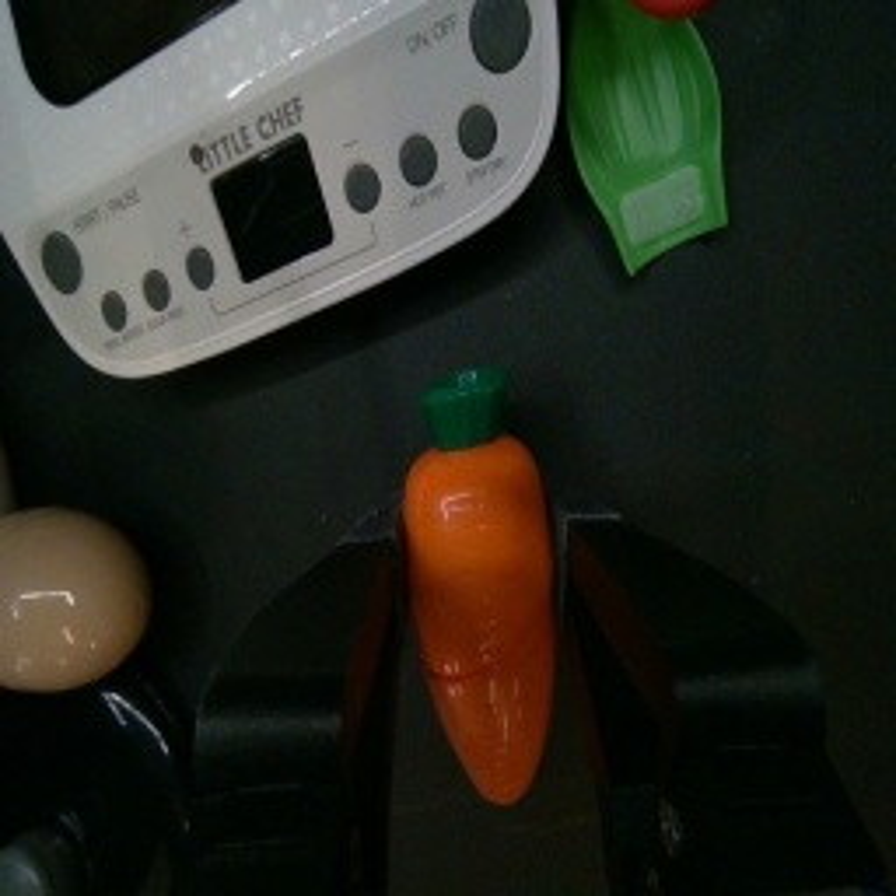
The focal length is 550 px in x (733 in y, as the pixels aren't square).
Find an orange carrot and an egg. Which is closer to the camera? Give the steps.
Orange carrot: at (481, 565), depth ≈ 11.1 cm
Egg: at (71, 589), depth ≈ 13.9 cm
Compare the depths: 11.1 < 13.9
Answer: orange carrot
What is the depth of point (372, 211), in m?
0.12
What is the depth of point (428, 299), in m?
0.14
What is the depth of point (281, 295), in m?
0.13
